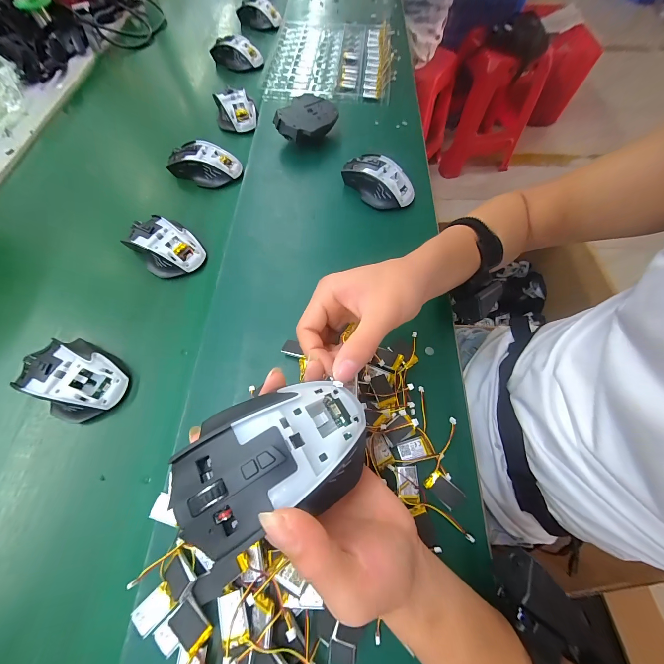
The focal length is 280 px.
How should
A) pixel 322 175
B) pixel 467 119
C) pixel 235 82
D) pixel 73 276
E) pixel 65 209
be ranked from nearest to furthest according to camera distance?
pixel 322 175 < pixel 235 82 < pixel 65 209 < pixel 73 276 < pixel 467 119

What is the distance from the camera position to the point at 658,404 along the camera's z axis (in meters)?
0.20

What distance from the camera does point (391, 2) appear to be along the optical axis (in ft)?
2.48

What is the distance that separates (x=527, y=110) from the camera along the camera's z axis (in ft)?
4.91

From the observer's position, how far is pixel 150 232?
37.0 centimetres

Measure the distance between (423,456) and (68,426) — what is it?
36.8 centimetres

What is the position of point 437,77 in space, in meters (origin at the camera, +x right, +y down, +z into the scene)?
(0.454, -1.096, 1.222)

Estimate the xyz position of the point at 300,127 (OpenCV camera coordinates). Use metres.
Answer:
(-0.049, -0.318, 0.442)

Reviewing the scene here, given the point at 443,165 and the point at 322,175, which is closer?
the point at 322,175

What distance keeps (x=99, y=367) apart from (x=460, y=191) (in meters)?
1.80

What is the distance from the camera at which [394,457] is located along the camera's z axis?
10.82 inches

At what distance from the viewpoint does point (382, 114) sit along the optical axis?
0.53 m

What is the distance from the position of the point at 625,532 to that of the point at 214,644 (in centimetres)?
35.7

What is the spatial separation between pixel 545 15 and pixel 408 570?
2.76 m

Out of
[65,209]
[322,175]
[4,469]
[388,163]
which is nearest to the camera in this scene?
[4,469]

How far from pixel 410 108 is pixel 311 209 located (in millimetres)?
315

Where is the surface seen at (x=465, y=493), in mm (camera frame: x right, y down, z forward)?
(124, 150, 263)

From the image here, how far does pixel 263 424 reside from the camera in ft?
0.51

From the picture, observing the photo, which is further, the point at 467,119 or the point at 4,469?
the point at 467,119

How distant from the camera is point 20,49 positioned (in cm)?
60.7

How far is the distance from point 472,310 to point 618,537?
0.802 ft

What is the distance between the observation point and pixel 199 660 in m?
0.21

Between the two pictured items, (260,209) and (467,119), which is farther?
(467,119)
